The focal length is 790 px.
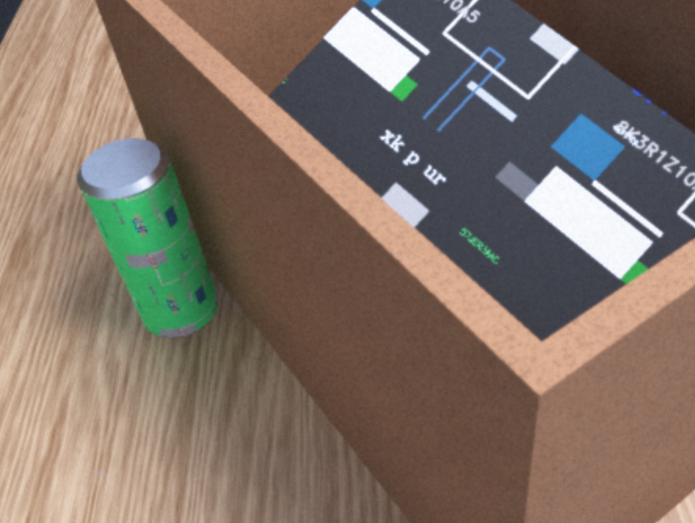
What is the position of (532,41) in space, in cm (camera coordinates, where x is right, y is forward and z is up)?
(10.0, 41.9, 11.9)

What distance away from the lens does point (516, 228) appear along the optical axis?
0.40m

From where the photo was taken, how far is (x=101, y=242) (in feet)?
2.02

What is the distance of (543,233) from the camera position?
0.39 metres

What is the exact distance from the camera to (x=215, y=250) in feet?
1.75

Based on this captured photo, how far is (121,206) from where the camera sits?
1.480 ft

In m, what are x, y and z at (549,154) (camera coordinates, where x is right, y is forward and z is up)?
(0.105, 0.403, 0.056)

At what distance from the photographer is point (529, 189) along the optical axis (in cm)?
40.1

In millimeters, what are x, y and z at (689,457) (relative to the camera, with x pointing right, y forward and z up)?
(167, 373, -96)

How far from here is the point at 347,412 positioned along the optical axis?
433mm

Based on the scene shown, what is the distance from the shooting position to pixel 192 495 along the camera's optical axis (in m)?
0.46

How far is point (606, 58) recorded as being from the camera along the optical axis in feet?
1.58
